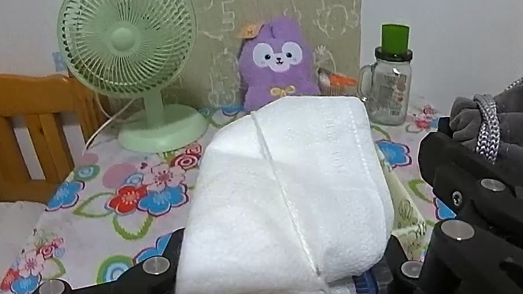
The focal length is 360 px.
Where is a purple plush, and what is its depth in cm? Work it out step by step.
Position in the image: (277, 60)
Edge pixels: (239, 70), (312, 52)
Span in pixels = √((312 - 239)² + (70 - 52)²) = 75 px
Actual span ≈ 14.1 cm
Distance = focal length × actual span / span in pixels = 360 × 14.1 / 75 = 67.7 cm
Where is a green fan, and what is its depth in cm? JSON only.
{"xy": [126, 21], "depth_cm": 45.3}
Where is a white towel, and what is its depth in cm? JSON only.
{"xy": [293, 211], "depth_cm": 8.1}
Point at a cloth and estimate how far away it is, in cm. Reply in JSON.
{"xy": [4, 224], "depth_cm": 49.4}
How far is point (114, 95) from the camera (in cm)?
52.0
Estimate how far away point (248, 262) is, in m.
0.069
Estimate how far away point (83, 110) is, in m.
0.688
